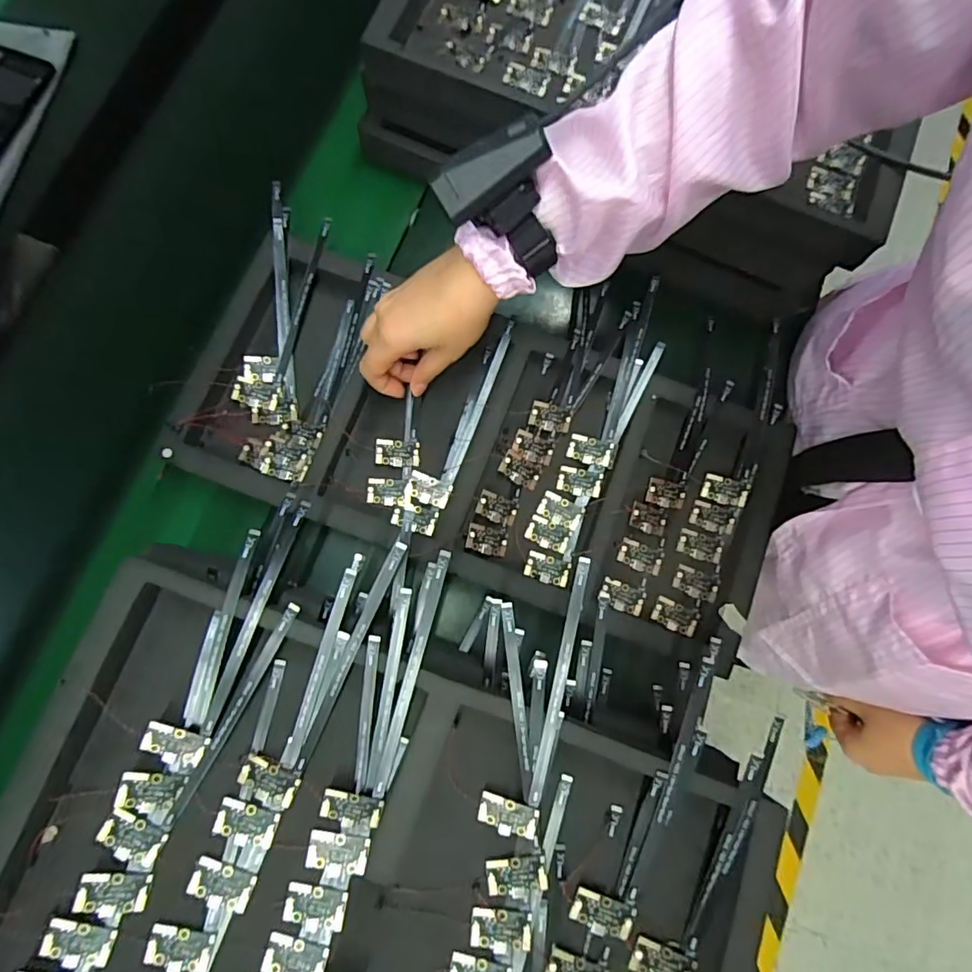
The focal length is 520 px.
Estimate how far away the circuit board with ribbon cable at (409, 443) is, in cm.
44.6
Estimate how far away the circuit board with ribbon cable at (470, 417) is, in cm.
44.7
